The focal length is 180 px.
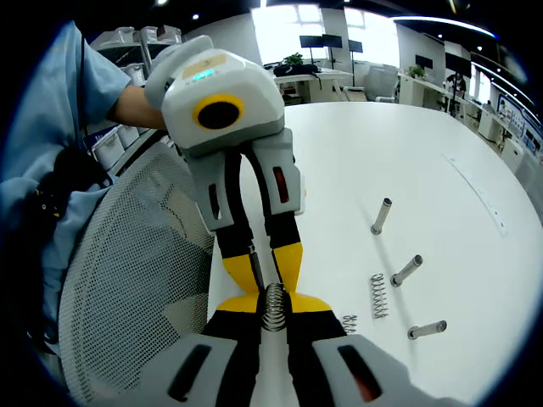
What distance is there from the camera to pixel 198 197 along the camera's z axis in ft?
0.43

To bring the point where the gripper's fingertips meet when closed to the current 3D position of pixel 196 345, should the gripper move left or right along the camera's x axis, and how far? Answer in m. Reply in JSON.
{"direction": "left", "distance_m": 0.033}

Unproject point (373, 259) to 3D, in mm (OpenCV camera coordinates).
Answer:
(127, 65, 199)

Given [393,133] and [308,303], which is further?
[393,133]

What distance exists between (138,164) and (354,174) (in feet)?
1.23

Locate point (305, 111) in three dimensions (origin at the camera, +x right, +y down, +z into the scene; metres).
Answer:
(0.112, -0.359, 0.580)

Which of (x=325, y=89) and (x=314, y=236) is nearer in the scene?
(x=314, y=236)

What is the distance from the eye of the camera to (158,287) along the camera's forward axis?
0.20 meters

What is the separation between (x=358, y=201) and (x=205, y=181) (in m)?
0.23

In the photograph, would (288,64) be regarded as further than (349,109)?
Yes

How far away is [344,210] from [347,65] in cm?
481.7

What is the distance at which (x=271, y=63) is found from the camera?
9.902ft

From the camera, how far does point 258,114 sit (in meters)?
0.09

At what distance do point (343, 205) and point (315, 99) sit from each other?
261.6cm

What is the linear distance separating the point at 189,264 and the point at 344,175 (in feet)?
1.04

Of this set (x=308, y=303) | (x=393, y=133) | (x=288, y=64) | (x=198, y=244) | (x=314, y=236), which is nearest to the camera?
(x=308, y=303)

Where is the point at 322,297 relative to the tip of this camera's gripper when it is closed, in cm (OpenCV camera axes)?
(5.1, 3.9, 5.8)

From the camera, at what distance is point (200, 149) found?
0.387 ft

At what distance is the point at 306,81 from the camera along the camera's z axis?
218.3 centimetres

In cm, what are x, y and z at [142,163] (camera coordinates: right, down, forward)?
(-20.6, -7.2, 21.7)

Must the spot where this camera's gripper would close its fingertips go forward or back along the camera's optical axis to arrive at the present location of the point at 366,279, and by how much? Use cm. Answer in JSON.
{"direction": "forward", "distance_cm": 6.0}

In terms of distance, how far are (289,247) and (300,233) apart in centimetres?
12.7

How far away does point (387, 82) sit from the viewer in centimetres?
158.8

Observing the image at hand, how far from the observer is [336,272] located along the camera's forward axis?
200 mm

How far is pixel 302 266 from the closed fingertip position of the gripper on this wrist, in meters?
0.09

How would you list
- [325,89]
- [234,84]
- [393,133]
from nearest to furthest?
1. [234,84]
2. [393,133]
3. [325,89]

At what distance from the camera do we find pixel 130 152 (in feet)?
3.48
